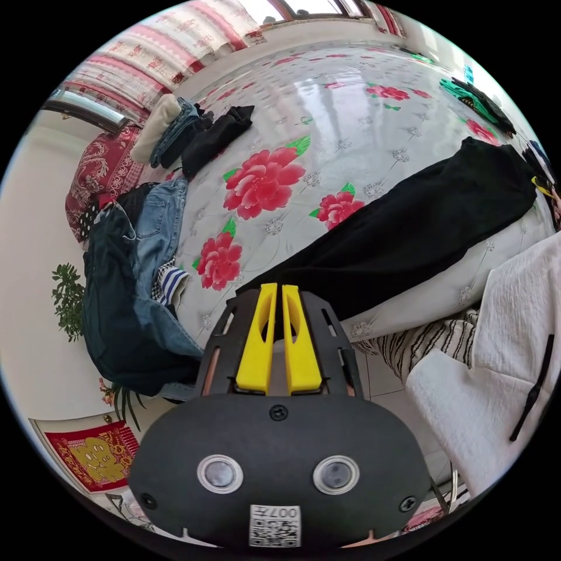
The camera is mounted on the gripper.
Which is nearer in depth, the point at column 207, row 206 or the point at column 360, row 318?
Answer:
the point at column 360, row 318
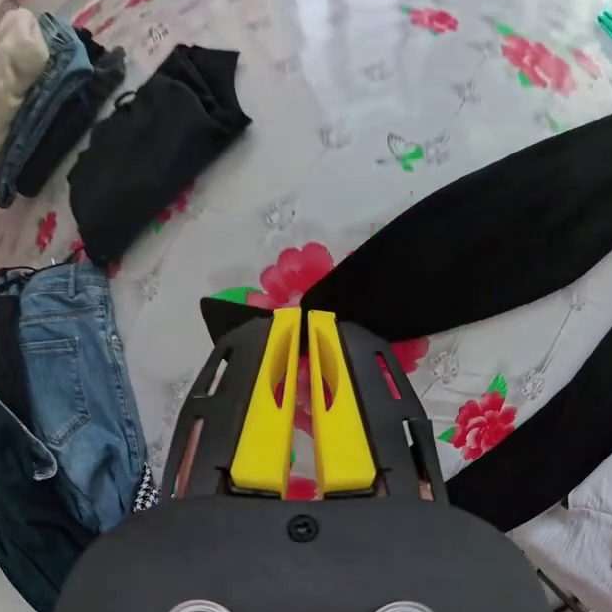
Which is nearer in depth, the point at column 530, row 273 or the point at column 266, row 144?
Answer:
the point at column 530, row 273
